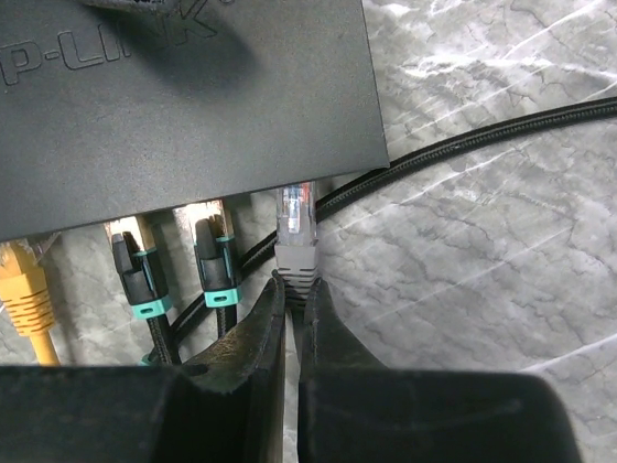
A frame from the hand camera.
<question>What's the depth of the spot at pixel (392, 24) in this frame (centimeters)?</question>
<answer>13.9 centimeters</answer>
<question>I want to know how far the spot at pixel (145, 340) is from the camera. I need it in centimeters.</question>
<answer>16.2 centimeters</answer>
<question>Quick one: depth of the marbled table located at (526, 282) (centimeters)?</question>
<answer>14.8 centimeters</answer>
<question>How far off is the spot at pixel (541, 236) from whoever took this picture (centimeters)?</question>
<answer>14.5 centimeters</answer>
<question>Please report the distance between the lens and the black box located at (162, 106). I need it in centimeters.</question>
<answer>12.3 centimeters</answer>
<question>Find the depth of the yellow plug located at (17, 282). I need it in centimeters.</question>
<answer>14.7 centimeters</answer>
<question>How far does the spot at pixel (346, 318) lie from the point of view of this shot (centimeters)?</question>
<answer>15.5 centimeters</answer>
